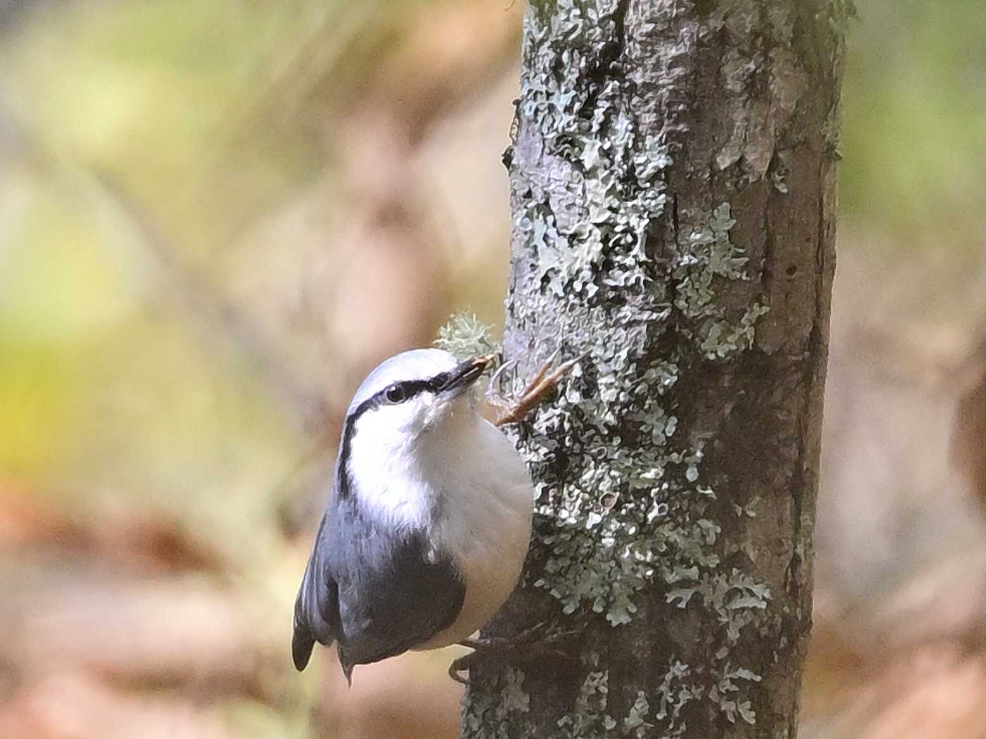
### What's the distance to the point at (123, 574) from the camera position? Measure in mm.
496 mm

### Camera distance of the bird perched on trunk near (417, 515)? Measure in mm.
421 mm

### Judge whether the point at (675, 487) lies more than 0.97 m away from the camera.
Nope

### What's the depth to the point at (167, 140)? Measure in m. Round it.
0.58 m

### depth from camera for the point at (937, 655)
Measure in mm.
415 mm

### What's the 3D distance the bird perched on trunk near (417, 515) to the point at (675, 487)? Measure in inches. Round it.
3 in

